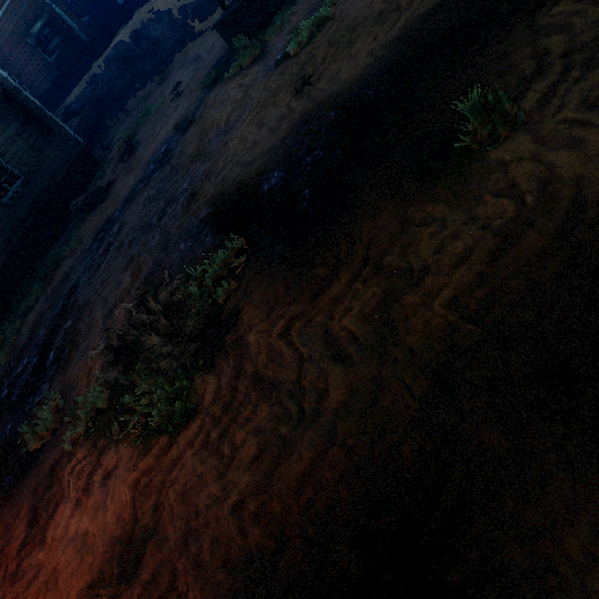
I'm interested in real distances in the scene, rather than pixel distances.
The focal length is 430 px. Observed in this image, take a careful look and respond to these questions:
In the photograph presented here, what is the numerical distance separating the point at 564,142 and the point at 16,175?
53.2ft

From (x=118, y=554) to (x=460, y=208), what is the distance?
12.5 feet

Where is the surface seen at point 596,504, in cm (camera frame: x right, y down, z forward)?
(118, 83, 183)

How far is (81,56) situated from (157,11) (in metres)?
9.15

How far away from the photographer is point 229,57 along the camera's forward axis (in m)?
12.2

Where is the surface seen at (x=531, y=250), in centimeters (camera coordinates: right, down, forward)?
(132, -28, 265)

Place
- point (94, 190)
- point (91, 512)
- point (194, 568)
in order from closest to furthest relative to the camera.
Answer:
point (194, 568) < point (91, 512) < point (94, 190)

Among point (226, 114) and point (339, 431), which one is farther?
point (226, 114)

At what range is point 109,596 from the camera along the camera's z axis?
3.17 m

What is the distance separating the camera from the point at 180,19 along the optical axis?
1887cm

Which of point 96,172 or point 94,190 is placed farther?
point 96,172

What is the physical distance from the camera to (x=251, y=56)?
1023cm

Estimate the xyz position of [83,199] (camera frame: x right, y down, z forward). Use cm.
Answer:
(-659, -301, 1271)

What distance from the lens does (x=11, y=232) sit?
524 inches

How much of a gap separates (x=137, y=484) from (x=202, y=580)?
1331mm

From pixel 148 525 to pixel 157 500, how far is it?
7.6 inches

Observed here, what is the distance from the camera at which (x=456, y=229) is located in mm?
3124

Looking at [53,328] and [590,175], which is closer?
[590,175]

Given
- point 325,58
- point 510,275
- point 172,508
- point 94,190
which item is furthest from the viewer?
point 94,190

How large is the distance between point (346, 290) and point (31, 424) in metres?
5.16

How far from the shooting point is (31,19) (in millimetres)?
24041

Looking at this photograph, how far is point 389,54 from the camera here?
5444 millimetres

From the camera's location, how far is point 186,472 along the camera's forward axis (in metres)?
3.44
